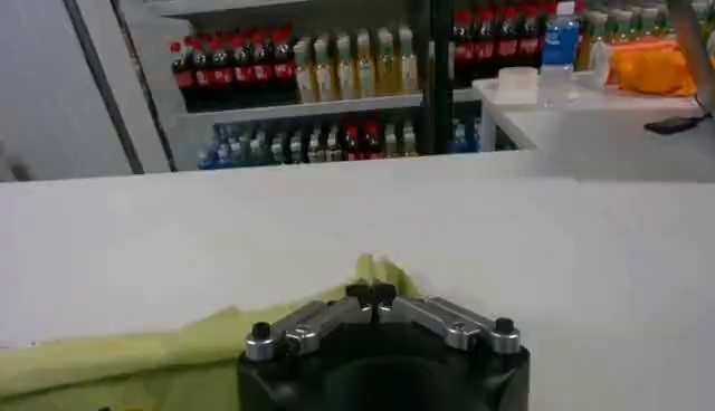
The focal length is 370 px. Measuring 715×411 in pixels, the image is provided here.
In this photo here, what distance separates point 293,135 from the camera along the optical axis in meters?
1.496

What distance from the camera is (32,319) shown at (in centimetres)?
36.1

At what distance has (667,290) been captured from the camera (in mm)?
319

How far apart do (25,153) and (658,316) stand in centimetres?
283.7

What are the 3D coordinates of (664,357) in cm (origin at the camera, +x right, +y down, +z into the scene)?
(21.8, 10.5, 26.4)

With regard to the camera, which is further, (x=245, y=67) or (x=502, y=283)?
(x=245, y=67)

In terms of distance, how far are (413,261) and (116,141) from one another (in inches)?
86.65

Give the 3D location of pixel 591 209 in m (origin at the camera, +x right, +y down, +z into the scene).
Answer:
(0.277, -0.004, 0.443)

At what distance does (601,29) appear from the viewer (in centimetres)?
117.0

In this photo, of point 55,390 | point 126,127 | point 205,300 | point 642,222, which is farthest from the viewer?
point 126,127

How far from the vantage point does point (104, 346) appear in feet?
0.990

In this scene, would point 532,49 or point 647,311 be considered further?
point 532,49

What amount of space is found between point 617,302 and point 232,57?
1.301 meters

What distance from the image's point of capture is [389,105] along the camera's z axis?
50.25 inches

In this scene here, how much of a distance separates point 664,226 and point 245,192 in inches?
21.30

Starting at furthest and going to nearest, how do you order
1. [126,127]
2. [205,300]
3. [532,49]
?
[126,127], [532,49], [205,300]

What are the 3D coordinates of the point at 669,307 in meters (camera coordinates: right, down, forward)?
(0.255, 0.079, 0.303)

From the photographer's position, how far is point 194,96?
1335 mm

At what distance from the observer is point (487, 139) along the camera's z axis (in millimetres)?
1145

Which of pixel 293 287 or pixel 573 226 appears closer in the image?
pixel 293 287

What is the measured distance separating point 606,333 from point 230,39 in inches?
53.63

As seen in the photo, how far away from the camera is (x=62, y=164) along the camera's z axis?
210.6 centimetres

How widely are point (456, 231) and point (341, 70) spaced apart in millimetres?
981
